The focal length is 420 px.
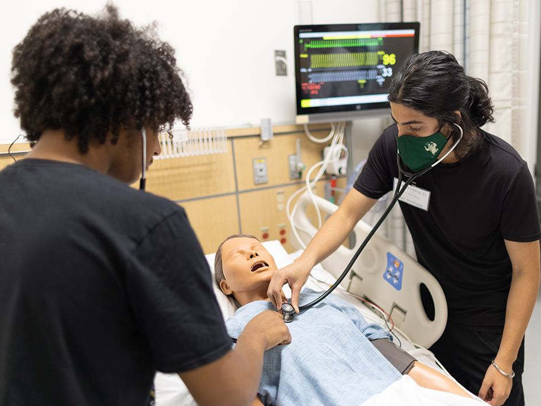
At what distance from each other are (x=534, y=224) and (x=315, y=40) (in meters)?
1.50

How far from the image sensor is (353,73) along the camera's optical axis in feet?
7.66

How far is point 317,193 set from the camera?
8.34ft

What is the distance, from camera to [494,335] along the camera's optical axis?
4.30ft

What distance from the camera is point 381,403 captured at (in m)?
1.01

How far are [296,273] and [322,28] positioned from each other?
1.42 meters

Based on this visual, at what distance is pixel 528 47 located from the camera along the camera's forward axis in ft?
7.06

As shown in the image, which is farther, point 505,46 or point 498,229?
point 505,46

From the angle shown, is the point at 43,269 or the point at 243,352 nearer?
the point at 43,269

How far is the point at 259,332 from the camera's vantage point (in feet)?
3.03

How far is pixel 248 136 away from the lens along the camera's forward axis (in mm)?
2278

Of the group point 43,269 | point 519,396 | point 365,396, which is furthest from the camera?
point 519,396

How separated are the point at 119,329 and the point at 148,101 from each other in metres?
0.33

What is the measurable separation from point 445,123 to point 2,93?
1807mm

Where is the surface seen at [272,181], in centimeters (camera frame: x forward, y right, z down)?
(239, 1, -12)

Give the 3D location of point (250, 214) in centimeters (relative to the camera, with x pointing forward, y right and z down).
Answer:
(236, -11, 7)

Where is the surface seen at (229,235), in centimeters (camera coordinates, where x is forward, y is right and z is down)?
(233, -22, 18)

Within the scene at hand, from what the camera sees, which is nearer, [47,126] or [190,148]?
[47,126]

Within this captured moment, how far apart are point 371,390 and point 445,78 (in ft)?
2.74

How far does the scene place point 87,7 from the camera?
6.56 ft

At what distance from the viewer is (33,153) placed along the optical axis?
64 cm

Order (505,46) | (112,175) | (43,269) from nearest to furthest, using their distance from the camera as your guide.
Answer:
(43,269)
(112,175)
(505,46)

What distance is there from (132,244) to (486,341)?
4.01 feet
